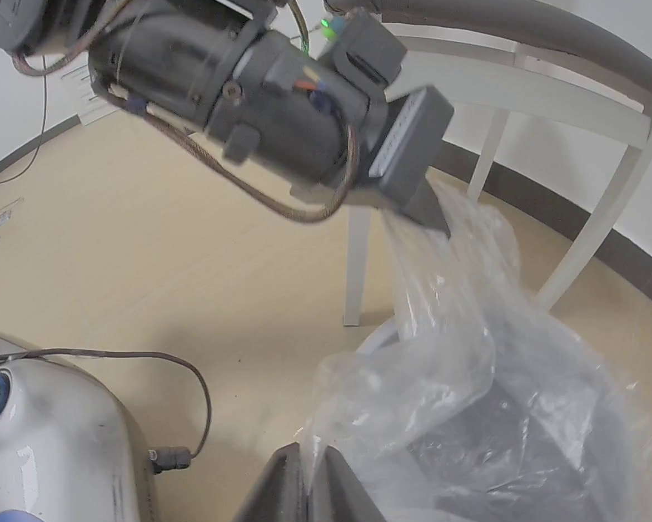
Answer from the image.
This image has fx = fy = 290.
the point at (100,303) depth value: 520 mm.
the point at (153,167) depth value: 948 mm.
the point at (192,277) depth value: 563 mm.
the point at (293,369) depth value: 421 mm.
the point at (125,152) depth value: 1097 mm.
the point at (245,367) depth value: 422 mm.
